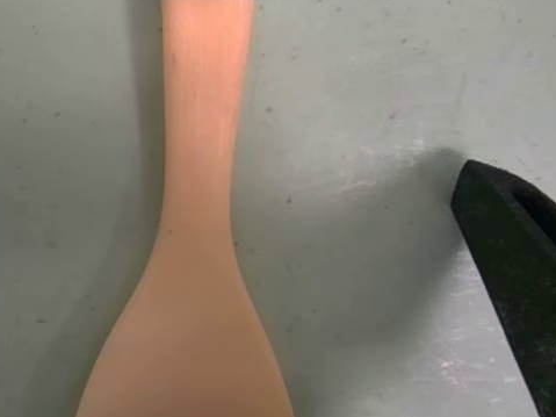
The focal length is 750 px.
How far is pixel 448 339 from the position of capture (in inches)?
4.88

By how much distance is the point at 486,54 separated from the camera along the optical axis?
0.117 metres

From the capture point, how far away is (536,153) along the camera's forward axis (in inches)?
4.76

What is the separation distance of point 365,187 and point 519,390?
0.135 ft

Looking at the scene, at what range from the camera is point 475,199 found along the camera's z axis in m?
0.114

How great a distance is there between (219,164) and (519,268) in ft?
0.135

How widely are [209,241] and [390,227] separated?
1.11 inches

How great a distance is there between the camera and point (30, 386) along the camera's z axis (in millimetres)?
114

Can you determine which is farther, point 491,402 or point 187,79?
point 491,402

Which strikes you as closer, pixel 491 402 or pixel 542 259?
pixel 542 259

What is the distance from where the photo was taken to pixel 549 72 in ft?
0.391

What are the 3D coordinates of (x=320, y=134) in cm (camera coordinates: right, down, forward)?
(0.6, -1.1, 11.5)

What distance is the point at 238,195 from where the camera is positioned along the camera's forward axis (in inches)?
4.51

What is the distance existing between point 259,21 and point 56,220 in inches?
1.66

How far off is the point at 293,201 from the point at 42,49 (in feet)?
0.144

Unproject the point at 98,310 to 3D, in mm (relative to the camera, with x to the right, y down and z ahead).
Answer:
(-28, 16, 114)

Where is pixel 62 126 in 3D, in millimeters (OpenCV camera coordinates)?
(-32, -12, 108)

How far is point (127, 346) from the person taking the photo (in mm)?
111

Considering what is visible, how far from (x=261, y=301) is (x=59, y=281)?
1.24 inches

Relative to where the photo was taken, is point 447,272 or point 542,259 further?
point 447,272

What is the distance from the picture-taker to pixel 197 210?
0.358 feet
